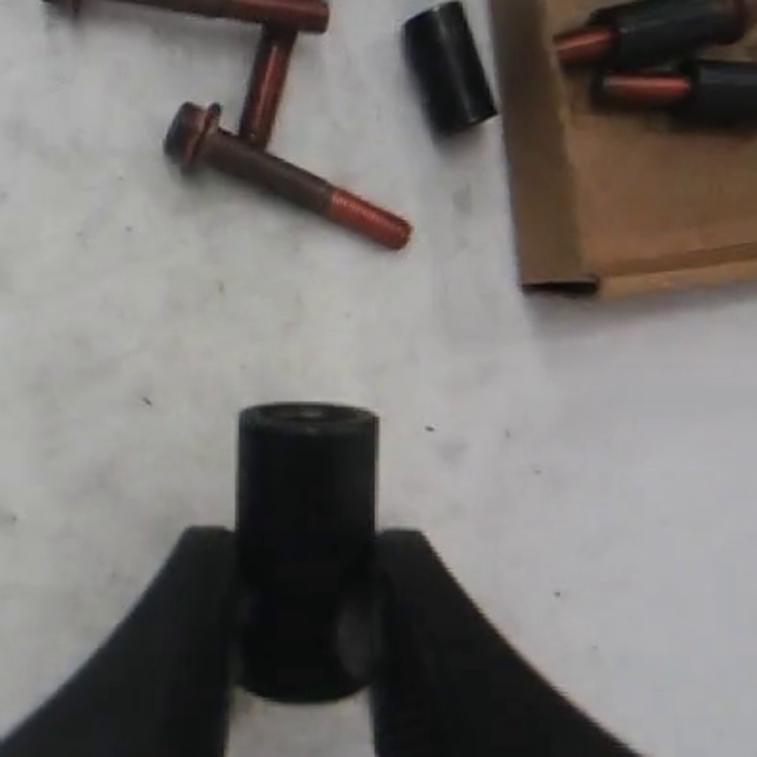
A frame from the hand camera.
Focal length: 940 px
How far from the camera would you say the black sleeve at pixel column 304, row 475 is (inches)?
Approximately 4.3 inches.
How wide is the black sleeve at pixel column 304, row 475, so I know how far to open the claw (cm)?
Around 1.6 centimetres, I'd say.
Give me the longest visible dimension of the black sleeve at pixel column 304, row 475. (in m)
Roughly 0.035 metres.
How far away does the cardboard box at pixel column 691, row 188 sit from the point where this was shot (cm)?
29.7 centimetres, roughly.
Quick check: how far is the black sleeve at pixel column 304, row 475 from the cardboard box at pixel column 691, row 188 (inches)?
approx 9.1 inches
